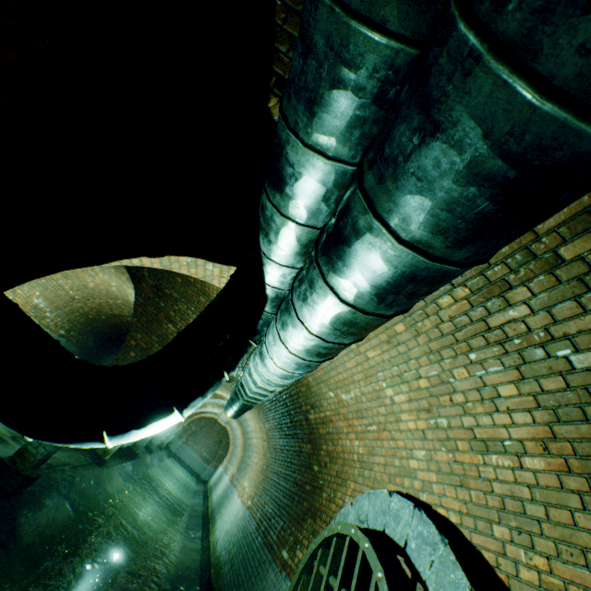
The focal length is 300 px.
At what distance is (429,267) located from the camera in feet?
3.49

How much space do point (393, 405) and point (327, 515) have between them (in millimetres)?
2749

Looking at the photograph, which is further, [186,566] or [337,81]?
[186,566]

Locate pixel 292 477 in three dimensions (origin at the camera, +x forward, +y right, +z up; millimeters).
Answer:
(7047, -77, -4349)

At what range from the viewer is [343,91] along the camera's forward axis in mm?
1157

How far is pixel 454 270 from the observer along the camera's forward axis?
1.07 metres

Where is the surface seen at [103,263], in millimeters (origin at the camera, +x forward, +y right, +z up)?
(2924, -1896, 315)

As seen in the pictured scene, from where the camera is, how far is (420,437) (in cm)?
300

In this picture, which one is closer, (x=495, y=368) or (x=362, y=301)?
(x=362, y=301)

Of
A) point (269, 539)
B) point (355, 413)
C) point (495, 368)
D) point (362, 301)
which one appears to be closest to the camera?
point (362, 301)

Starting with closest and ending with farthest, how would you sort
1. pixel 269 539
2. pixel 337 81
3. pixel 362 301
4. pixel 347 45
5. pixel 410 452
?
pixel 347 45
pixel 337 81
pixel 362 301
pixel 410 452
pixel 269 539

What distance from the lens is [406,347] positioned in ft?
9.44

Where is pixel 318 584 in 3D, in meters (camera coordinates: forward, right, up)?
(3.26, 0.25, -3.19)

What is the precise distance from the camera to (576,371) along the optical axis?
170 centimetres

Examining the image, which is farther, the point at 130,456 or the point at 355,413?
the point at 130,456

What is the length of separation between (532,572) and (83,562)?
7.90 metres

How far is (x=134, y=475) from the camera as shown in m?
12.8

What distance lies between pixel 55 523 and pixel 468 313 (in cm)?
846

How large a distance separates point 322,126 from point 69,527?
8980mm

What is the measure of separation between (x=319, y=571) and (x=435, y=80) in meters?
4.45

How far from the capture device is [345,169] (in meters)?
1.46

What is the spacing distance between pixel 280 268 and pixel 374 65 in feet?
4.78

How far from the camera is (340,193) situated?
5.28 feet
